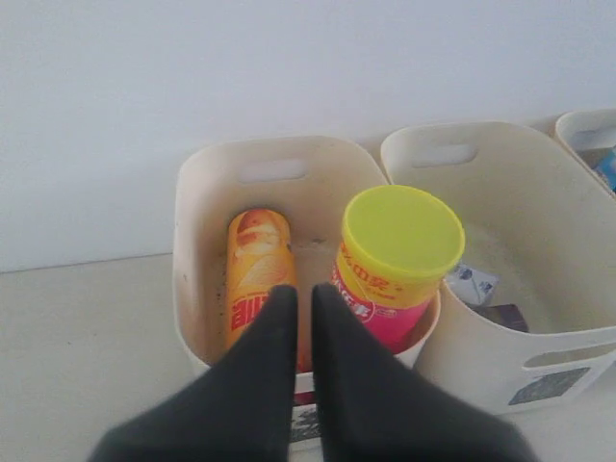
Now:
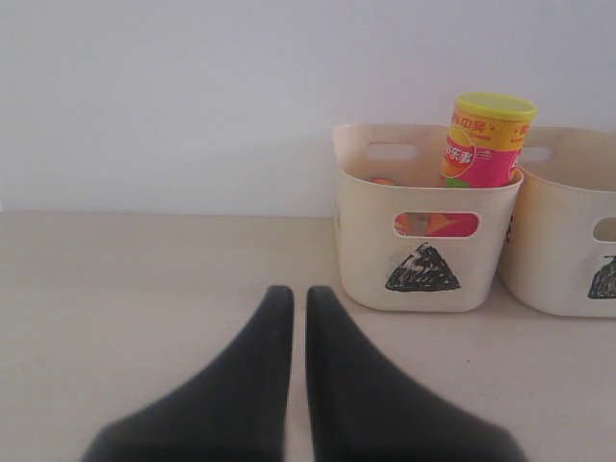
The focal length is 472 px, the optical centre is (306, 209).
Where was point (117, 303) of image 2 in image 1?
out of view
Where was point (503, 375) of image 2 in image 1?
out of view
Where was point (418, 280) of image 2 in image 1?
[304, 433]
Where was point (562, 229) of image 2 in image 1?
[486, 356]
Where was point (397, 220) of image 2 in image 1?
hidden
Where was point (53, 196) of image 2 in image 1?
out of view
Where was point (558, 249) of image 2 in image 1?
[479, 370]
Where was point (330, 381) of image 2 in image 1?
on the gripper
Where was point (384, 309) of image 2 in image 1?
hidden
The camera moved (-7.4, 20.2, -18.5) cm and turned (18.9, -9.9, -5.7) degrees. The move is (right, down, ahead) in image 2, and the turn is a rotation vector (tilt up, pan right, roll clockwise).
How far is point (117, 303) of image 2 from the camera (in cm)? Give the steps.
In image 1: out of view, so can't triangulate
Depth by eye ≈ 48.4 cm
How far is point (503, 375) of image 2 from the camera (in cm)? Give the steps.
In image 1: out of view, so can't triangulate
Depth by eye ≈ 40.4 cm
